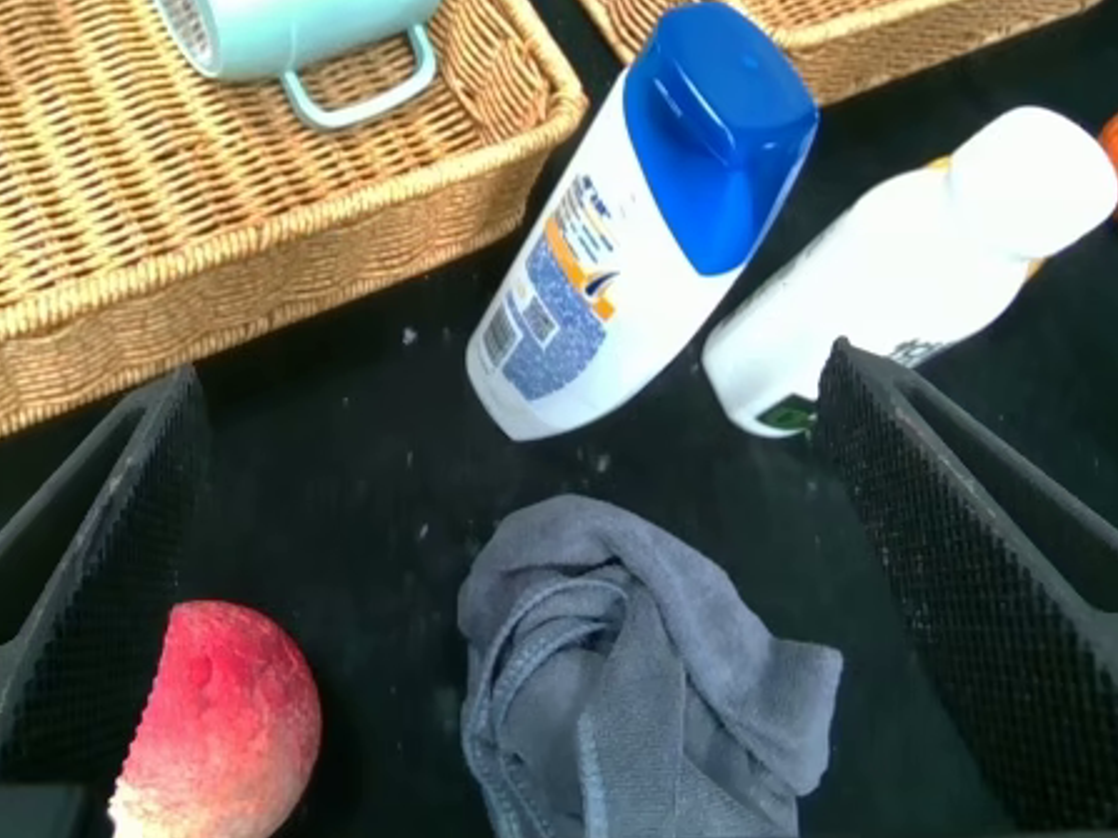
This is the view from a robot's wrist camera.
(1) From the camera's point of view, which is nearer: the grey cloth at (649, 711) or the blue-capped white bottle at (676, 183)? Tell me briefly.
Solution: The nearer one is the blue-capped white bottle.
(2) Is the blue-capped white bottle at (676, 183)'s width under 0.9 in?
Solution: No.
